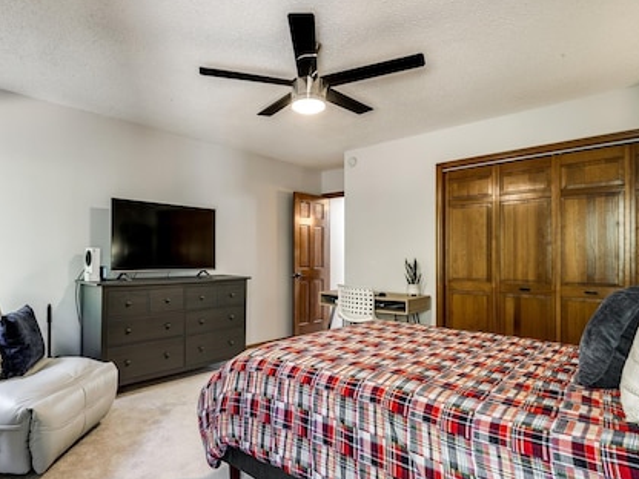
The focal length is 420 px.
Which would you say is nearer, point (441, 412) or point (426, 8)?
point (441, 412)

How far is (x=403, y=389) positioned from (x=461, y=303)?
121 inches

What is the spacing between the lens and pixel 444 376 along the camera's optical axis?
5.65ft

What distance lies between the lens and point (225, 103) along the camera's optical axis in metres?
3.55

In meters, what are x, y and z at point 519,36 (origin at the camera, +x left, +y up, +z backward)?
(-1.17, 1.22, -2.73)

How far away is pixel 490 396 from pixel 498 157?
10.5 feet

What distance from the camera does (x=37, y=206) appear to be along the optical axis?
327 centimetres

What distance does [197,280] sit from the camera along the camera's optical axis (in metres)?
3.94

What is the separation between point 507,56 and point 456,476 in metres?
2.68

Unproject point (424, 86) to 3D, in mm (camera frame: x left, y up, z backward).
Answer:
(-785, 1181, -3417)

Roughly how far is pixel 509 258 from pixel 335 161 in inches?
104

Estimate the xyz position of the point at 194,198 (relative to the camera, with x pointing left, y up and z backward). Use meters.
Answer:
(1.44, 0.46, -4.58)

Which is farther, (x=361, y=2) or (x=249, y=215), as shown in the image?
(x=249, y=215)

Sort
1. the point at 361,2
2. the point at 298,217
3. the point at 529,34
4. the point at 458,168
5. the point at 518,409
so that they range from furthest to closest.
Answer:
the point at 298,217, the point at 458,168, the point at 529,34, the point at 361,2, the point at 518,409

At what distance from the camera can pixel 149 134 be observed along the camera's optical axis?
4.15 metres

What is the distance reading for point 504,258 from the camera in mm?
4173

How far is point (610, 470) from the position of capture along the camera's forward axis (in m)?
1.18

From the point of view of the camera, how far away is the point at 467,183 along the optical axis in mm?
4431

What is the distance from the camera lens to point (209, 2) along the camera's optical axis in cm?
215

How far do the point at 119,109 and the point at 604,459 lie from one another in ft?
13.0

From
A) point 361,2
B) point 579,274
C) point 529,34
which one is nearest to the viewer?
point 361,2

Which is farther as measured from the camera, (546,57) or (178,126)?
(178,126)

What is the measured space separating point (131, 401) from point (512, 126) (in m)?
4.19
